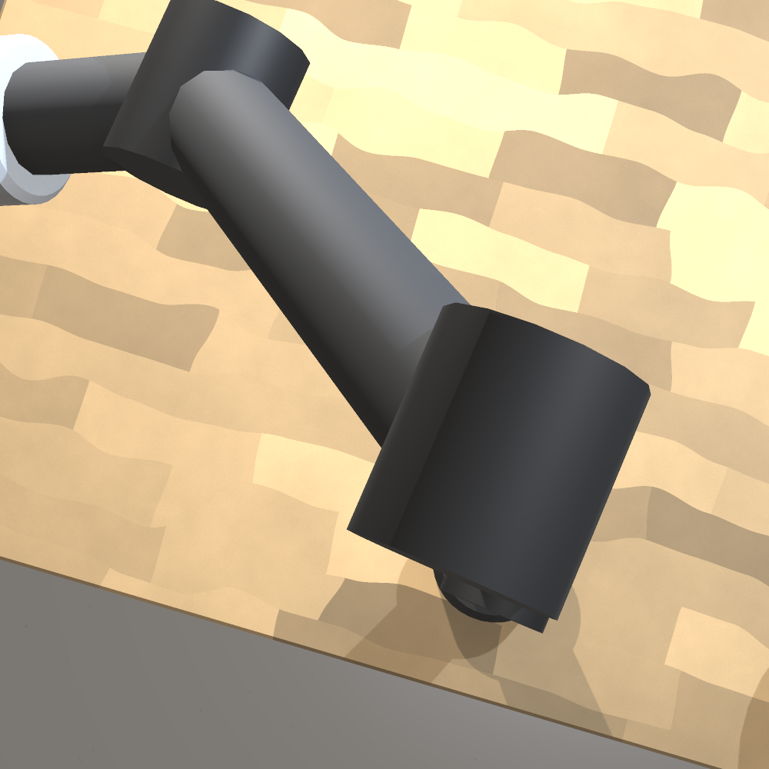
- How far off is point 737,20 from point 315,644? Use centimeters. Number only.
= 44.6
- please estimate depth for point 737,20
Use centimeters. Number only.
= 99.1
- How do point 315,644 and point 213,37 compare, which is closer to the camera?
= point 213,37
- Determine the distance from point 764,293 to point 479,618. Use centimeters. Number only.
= 25.6
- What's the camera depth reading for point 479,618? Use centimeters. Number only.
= 91.8
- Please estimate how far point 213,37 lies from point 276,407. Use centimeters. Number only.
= 43.8
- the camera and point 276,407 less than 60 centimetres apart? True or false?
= false
